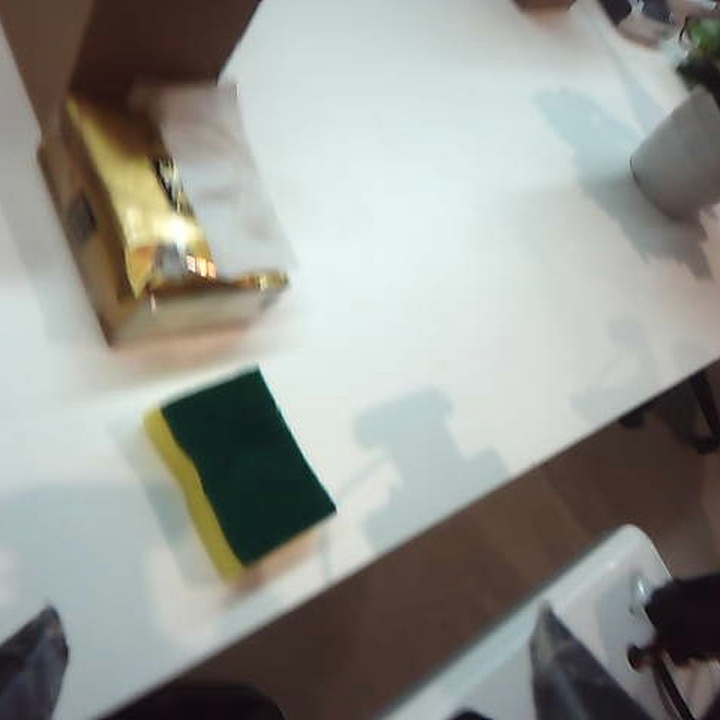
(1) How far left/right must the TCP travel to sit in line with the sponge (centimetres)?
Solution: Left by 5.9 centimetres.
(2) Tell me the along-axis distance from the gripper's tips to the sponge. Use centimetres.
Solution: 23.7 centimetres.
